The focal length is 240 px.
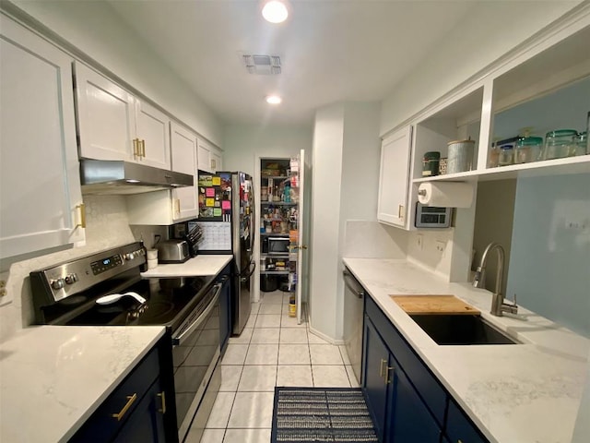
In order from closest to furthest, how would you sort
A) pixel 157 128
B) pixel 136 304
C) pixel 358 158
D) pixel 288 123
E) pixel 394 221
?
pixel 136 304 < pixel 157 128 < pixel 394 221 < pixel 358 158 < pixel 288 123

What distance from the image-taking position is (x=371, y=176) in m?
2.38

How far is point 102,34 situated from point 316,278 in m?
2.35

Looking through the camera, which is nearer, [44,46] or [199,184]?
[44,46]

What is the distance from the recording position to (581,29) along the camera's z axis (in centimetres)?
75

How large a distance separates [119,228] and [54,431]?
1.34 m

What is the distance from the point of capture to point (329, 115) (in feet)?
7.86

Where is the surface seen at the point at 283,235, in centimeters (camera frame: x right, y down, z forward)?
(-18, 22, 366)

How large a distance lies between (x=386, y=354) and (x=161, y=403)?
3.83 feet

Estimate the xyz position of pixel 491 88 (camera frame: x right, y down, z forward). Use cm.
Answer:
(88, -60, 106)

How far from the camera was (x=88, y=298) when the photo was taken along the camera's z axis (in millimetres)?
1344

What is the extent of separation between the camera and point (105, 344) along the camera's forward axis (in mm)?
987

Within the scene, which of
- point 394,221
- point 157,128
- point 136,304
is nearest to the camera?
point 136,304

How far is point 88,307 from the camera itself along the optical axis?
1.29 metres

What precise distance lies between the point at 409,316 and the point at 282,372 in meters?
1.33

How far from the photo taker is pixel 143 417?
0.99m

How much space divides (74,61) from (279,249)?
9.56 ft

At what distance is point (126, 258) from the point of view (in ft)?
5.48

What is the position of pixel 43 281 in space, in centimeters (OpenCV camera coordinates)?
(-115, 28, 109)

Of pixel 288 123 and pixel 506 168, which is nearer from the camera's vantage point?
pixel 506 168

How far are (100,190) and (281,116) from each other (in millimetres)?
2092

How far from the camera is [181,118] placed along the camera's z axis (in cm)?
196

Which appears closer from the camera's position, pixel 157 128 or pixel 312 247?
pixel 157 128
